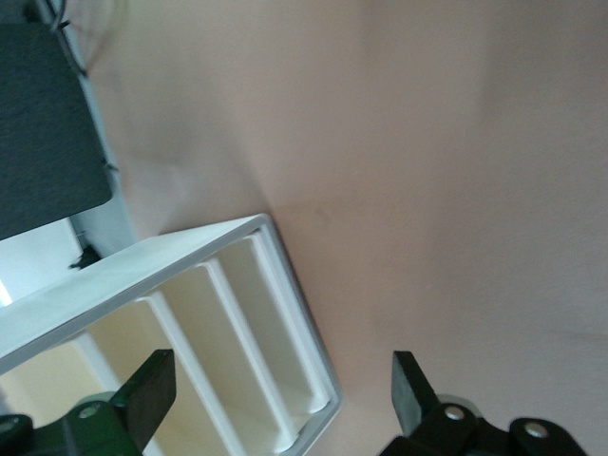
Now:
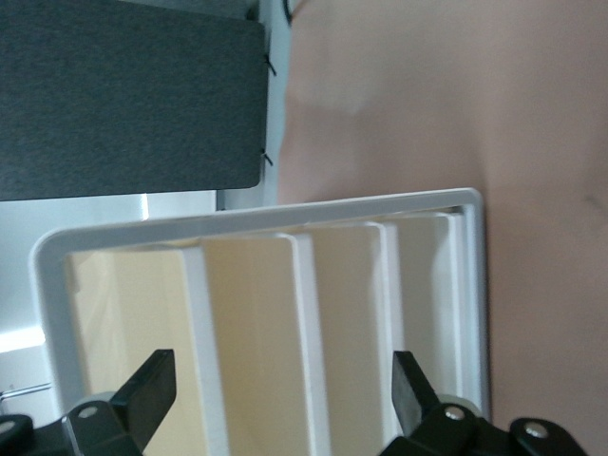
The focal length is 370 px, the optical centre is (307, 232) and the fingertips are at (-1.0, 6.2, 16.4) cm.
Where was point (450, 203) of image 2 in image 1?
[250, 229]
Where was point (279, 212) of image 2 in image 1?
[132, 288]
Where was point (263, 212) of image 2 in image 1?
[122, 293]
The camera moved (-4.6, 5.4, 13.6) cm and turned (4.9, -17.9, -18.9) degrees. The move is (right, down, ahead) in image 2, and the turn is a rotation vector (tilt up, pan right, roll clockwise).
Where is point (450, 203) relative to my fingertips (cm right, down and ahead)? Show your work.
Match in image 1: (250, 229)
Lens distortion: small
Corrected for the turn = (250, 229) rotated by (-4.9, 17.9, 18.9) degrees = (363, 261)
Shift in x = 363 - 450 = -87 px
Pixels from centre = 363 - 307 = 56 px
Depth = (focal length * move right - pixels from centre * move ahead) / shift = (370 * (-4.6) - 56 * 13.6) / (-87) = (-1702 - 761.6) / (-87) = -2463.6 / (-87) = 28.3 cm
Right of the camera ≈ 11.1 cm
Down from the camera ≈ -2.2 cm
From the fingertips = (right, down, depth) - fingertips = (11.1, -2.2, 28.3) - (-1.0, 6.2, 16.4) = (12.1, -8.4, 11.9) cm
Between the fingers? no
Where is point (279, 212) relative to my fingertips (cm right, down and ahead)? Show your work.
Match in image 1: (132, 288)
Lens distortion: small
Corrected for the turn = (132, 288) rotated by (-4.9, 17.9, 18.9) degrees = (243, 277)
Shift in y = 277 - 212 = 65 px
Pixels from centre = 277 - 232 = 45 px
Depth = (focal length * move down - pixels from centre * move ahead) / shift = (370 * 5.4 - 45 * 13.6) / 65 = (1998 - 612) / 65 = 1386 / 65 = 21.3 cm
Right of the camera = (x - centre x) * depth / focal length = (279 - 307) * 21.3 / 370 = -1.6 cm
Down from the camera = (y - centre y) * depth / focal length = (212 - 232) * 21.3 / 370 = -1.2 cm
From the fingertips = (right, down, depth) - fingertips = (-1.6, -1.2, 21.3) - (-1.0, 6.2, 16.4) = (-0.6, -7.4, 4.9) cm
Between the fingers? no
